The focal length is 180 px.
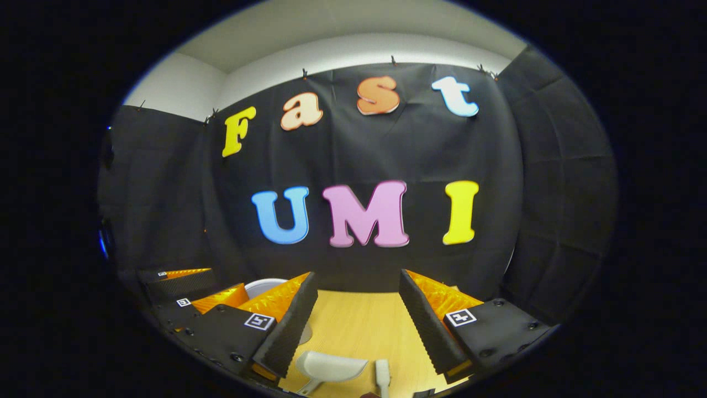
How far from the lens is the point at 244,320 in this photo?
0.064m

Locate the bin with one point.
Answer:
(265, 286)

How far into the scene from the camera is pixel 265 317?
2.80 inches

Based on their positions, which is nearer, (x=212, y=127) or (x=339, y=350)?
(x=339, y=350)

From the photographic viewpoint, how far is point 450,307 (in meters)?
0.083

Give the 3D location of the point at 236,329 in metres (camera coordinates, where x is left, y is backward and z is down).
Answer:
(0.052, -0.054, 0.059)

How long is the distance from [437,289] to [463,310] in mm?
38

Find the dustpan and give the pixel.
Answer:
(331, 365)

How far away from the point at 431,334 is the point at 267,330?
3.28 inches

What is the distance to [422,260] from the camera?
1.856 feet

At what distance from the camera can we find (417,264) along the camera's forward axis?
0.569 m

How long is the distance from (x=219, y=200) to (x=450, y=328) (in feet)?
2.846

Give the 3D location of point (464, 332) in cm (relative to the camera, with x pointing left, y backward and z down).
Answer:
(-5.1, -5.1, 5.8)

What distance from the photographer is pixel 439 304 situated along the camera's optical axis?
0.088 m

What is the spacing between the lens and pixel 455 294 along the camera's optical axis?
0.095 meters

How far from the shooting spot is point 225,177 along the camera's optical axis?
2.110 ft

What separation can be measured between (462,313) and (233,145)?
859 mm

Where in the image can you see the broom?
[381, 373]

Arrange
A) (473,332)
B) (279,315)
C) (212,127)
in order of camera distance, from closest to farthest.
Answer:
(473,332)
(279,315)
(212,127)

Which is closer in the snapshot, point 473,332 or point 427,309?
point 473,332
